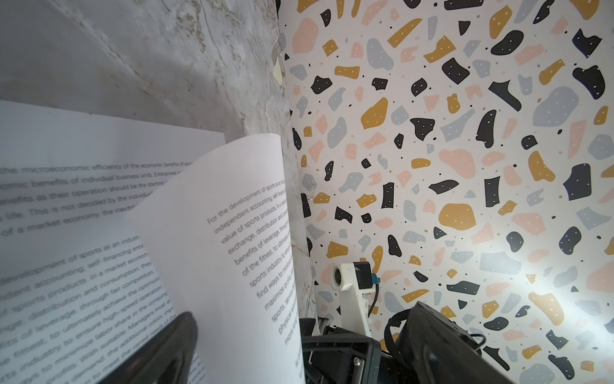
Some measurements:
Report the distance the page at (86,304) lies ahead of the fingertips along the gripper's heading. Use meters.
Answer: 0.022
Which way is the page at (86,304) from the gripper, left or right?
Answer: left
